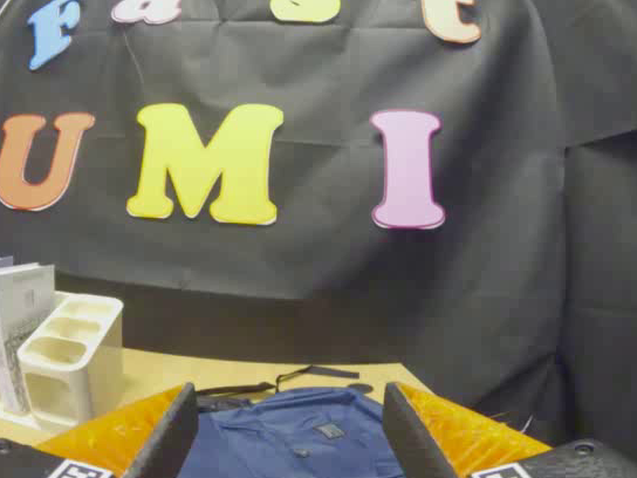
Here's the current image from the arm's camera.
Prompt: Let me know the depth of the spot at column 586, row 143. In cm, please.
Response: 70.7

Prompt: Distance of the spot at column 98, row 314 from the lens? In cm, please.
Response: 55.1

Prompt: Looking at this photo, what's the depth of the spot at column 214, row 129? In cm, please.
Response: 84.6

Prompt: Depth reading at the spot at column 128, row 129? In cm, please.
Response: 83.2

Prompt: Length of the straight line joining the spot at column 151, row 31 and the spot at column 259, row 154? In cm, please.
Response: 54.5

